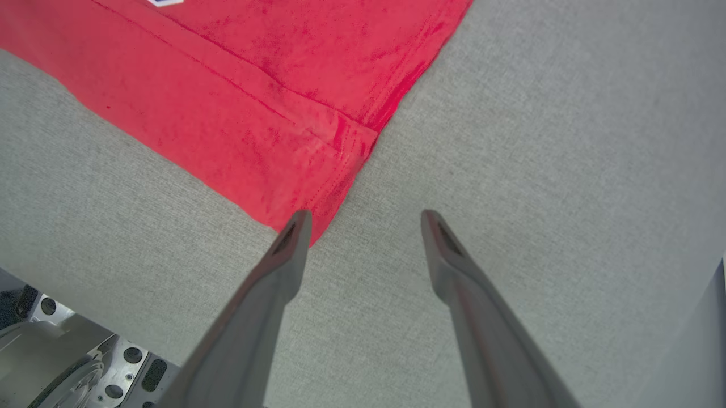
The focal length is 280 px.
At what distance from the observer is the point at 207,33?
16.0 cm

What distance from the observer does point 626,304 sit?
209mm

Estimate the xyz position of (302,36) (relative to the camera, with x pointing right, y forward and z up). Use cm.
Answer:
(-3.5, 16.4, 9.7)

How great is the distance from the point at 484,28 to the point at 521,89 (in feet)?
0.152

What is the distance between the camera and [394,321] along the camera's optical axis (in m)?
0.195

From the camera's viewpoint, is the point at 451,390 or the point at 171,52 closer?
the point at 171,52

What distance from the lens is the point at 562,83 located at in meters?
0.185

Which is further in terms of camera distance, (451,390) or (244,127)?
(451,390)

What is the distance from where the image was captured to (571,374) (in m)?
0.213

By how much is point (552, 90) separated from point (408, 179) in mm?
116

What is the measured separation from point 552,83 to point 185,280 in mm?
283

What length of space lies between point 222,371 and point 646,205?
28.8 cm

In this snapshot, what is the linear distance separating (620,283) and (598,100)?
0.141 meters

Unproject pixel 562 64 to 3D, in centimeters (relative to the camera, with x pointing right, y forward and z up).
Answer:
(13.8, 18.4, 9.2)

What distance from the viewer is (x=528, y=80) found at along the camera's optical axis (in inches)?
7.18

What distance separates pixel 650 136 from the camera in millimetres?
197

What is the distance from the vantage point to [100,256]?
0.181 m

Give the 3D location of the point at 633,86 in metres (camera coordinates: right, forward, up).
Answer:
(0.199, 0.192, 0.082)

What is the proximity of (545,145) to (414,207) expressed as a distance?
10.1cm

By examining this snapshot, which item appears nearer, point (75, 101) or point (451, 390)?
point (75, 101)

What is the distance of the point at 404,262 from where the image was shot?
0.188 meters
